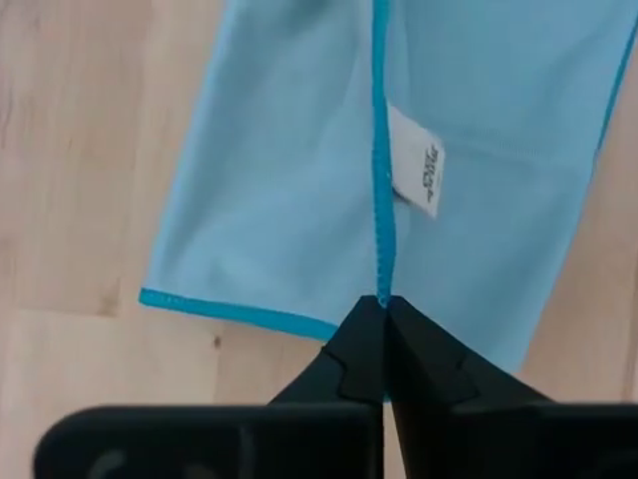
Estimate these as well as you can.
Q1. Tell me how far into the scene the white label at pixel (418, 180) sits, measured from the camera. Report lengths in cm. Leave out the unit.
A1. 18.5

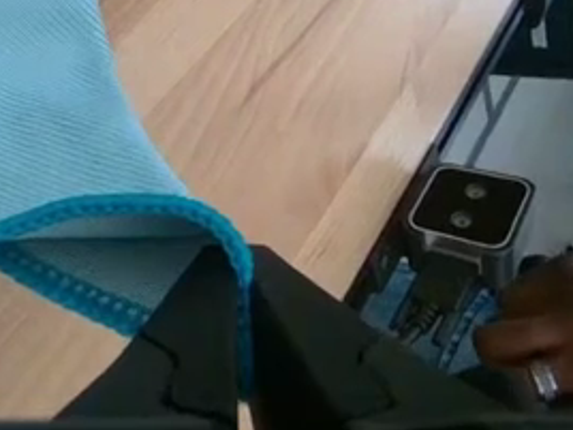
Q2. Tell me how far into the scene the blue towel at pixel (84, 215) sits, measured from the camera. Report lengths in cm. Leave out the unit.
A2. 9.9

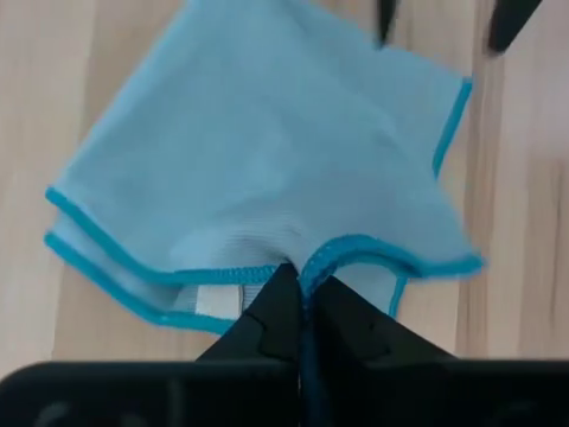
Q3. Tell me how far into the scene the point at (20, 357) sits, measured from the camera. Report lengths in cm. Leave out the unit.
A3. 19.0

